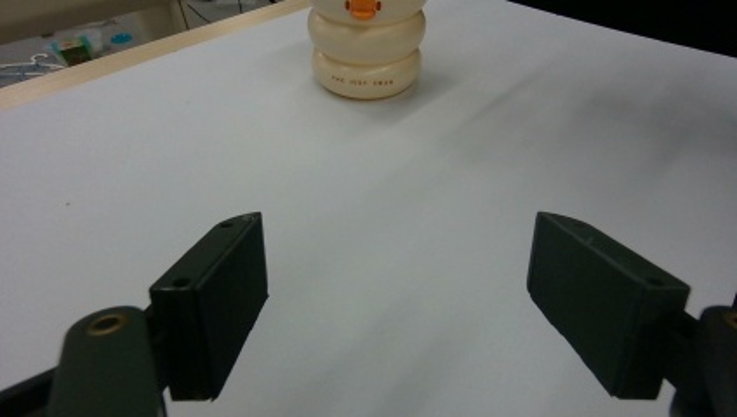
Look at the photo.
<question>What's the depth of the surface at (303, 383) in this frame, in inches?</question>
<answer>About 6.9 inches.</answer>
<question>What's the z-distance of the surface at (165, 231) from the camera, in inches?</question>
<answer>About 9.3 inches.</answer>
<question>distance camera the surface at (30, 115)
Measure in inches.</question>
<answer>About 12.6 inches.</answer>
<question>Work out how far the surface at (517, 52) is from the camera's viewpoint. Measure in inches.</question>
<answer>About 16.4 inches.</answer>
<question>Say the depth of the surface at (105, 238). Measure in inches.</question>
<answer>About 9.1 inches.</answer>
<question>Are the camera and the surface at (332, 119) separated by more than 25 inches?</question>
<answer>No.</answer>
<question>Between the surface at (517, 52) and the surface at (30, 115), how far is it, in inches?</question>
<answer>About 18.6 inches.</answer>
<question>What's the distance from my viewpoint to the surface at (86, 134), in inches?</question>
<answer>About 11.9 inches.</answer>
